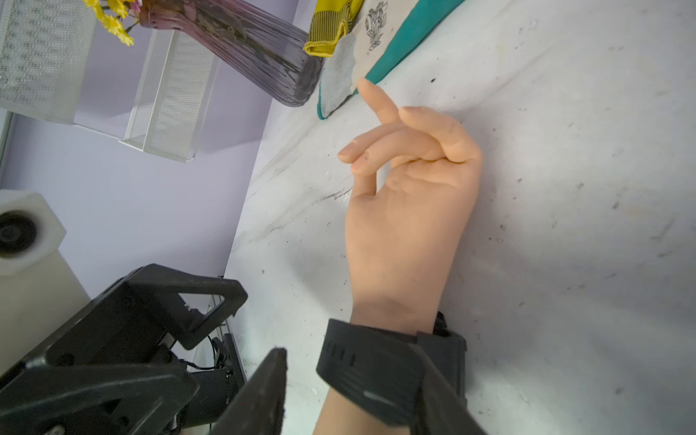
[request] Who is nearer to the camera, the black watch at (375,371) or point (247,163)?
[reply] The black watch at (375,371) is in front.
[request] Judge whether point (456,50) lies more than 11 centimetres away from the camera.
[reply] Yep
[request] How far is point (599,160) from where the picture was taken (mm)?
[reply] The depth is 113 millimetres.
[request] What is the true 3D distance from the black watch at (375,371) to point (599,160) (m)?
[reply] Straight line: 0.126 metres.
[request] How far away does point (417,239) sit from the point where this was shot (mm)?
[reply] Around 134 millimetres.
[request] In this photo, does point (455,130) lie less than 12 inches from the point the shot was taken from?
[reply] Yep
